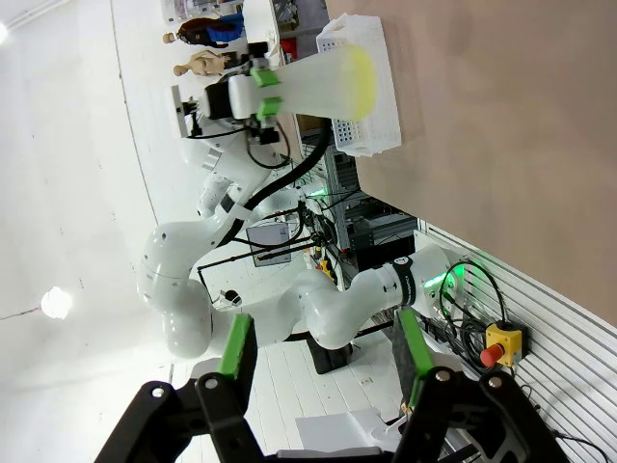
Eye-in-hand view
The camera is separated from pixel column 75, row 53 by 325 cm.
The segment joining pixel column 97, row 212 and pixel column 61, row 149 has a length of 97 cm.
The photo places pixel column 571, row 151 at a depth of 29 cm.
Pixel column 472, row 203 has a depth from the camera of 50 cm.
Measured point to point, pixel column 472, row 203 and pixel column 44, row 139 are 481 cm apart.
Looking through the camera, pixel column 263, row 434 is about 257 cm away.
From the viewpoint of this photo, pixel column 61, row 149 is 354 cm away.
